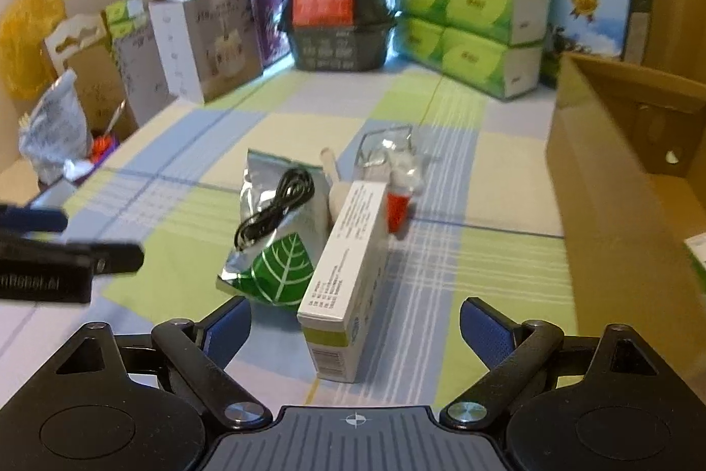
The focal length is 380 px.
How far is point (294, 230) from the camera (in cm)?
28.3
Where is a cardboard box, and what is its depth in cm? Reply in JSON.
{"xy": [334, 312], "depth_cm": 18.5}
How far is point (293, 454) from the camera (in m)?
0.047
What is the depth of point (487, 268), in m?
0.291
